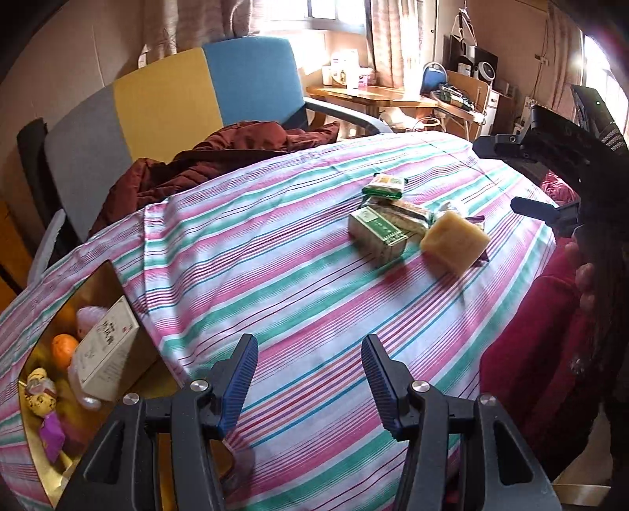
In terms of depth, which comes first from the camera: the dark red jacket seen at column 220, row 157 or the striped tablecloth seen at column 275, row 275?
the striped tablecloth

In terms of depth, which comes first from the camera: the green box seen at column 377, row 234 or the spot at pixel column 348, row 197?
the green box seen at column 377, row 234

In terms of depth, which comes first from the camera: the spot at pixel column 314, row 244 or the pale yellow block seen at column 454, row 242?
the pale yellow block seen at column 454, row 242

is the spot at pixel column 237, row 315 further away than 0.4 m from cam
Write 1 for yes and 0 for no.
0

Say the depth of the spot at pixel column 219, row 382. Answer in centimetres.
roughly 7.8 cm

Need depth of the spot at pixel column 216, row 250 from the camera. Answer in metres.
roughly 0.291 m

